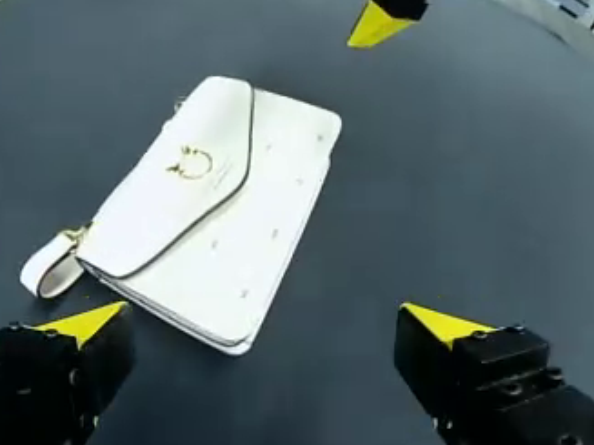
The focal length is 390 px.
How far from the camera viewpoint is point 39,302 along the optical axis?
253 millimetres

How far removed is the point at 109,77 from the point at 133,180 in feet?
0.61

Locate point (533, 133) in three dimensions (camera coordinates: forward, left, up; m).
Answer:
(0.453, -0.332, 0.112)

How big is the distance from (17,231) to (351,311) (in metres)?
0.29

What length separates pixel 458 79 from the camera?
47.0 cm

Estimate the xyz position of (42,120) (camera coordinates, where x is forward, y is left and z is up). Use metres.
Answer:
(0.326, 0.263, 0.100)

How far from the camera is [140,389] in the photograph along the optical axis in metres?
0.24

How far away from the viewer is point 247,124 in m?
0.30

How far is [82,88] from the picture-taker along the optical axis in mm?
354

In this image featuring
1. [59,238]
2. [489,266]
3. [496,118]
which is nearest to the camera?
[59,238]

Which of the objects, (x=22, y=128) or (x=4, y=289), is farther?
(x=22, y=128)

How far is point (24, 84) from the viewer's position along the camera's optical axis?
0.34 m

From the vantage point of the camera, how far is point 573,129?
0.48 meters

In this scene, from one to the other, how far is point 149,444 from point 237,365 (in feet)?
0.29

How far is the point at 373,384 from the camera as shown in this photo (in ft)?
0.92

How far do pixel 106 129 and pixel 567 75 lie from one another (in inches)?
30.49

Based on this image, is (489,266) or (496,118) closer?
(489,266)
